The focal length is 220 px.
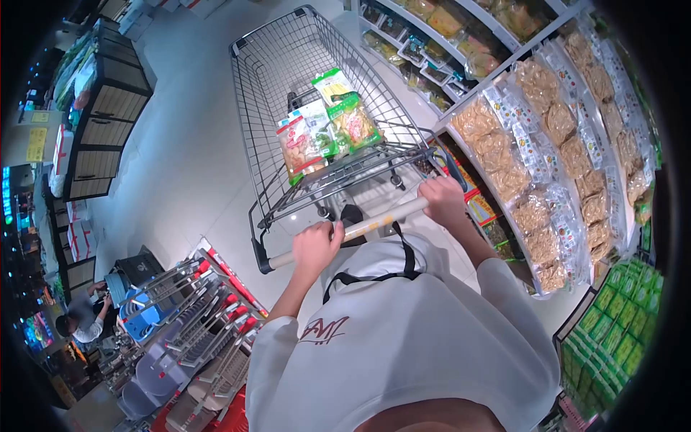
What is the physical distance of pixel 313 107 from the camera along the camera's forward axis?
825 millimetres

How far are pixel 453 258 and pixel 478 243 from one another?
1012 millimetres

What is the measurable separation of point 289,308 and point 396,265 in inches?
9.72

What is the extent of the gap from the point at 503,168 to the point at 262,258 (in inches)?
27.73

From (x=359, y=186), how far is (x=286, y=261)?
0.950 m

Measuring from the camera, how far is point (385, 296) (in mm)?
333

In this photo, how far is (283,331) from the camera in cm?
34.9

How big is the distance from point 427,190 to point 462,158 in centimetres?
53.6

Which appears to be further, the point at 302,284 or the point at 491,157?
the point at 491,157

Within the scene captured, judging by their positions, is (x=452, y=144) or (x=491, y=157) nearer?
(x=491, y=157)

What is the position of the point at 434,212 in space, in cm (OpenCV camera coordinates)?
(20.5, -1.7, 41.3)

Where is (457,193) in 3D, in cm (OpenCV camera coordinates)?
(24.8, -5.4, 39.1)

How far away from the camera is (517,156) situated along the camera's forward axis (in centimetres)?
43.7

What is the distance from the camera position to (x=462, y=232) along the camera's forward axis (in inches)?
15.31

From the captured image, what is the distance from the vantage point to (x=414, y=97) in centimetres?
122.6

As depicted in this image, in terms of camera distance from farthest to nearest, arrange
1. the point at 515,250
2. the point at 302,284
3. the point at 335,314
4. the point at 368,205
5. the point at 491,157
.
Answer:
the point at 368,205 > the point at 515,250 > the point at 491,157 > the point at 302,284 > the point at 335,314

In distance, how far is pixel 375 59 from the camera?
1196mm

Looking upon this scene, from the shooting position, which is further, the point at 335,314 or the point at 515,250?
the point at 515,250

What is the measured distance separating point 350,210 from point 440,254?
0.748 metres

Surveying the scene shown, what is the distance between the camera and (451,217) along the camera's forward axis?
15.48 inches

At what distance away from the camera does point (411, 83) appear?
1.141m

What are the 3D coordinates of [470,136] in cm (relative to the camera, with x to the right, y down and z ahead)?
(39.1, -24.1, 50.6)

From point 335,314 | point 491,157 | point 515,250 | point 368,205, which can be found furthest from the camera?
point 368,205
